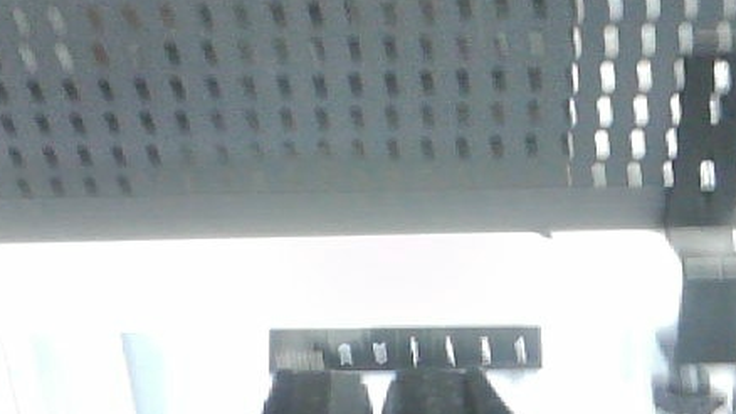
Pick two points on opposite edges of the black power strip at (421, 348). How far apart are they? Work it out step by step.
True size ≈ 12.7 cm
Opposite edges: (269, 351), (541, 347)
Size in the image = √((541 - 269)² + (351 - 347)²) = 272 px
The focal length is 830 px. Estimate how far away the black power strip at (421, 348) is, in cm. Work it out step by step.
Distance from the camera = focal length · true size / size in the image = 830 · 12.7 / 272 = 38.8 cm
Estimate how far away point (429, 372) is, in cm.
11.0
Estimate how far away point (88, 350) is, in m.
1.270
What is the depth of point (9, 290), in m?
0.404
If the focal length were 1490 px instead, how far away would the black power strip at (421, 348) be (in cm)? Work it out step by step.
Distance from the camera = focal length · true size / size in the image = 1490 · 12.7 / 272 = 69.6 cm
